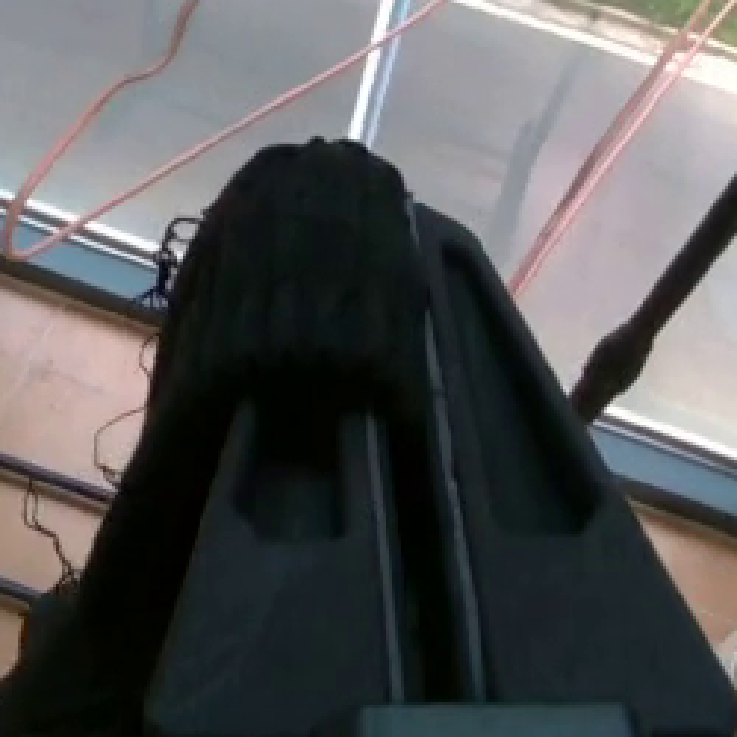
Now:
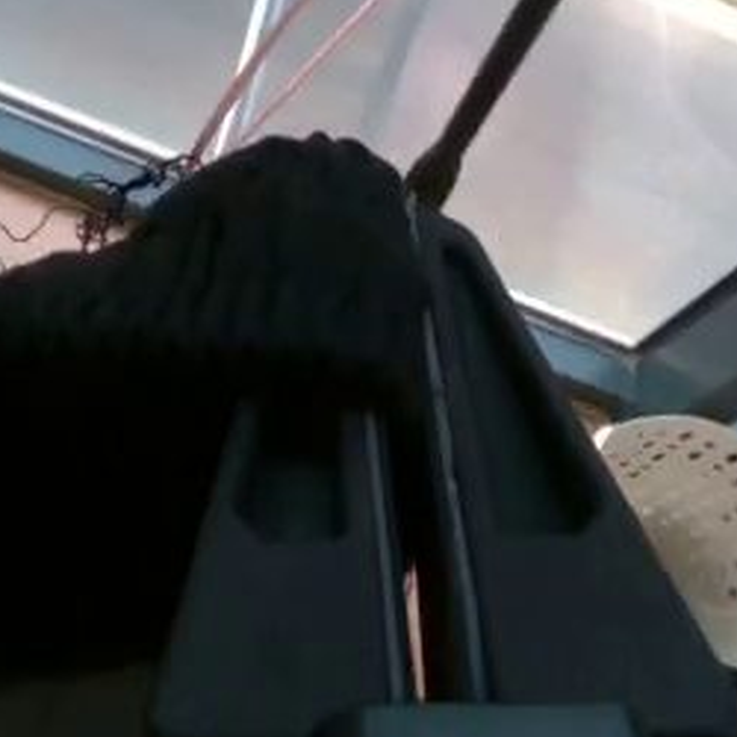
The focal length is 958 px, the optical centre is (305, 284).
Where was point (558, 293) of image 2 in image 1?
[707, 424]
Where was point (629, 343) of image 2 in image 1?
out of view
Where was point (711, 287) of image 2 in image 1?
out of view
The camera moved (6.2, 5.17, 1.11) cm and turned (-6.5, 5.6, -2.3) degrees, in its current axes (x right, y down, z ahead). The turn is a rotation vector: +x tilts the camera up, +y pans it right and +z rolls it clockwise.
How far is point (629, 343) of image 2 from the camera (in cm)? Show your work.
Match in image 1: out of view, so can't triangulate
Depth by eye ~ 152.7 cm
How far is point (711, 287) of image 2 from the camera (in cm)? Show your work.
Match in image 1: out of view, so can't triangulate
Depth by eye ~ 134.5 cm
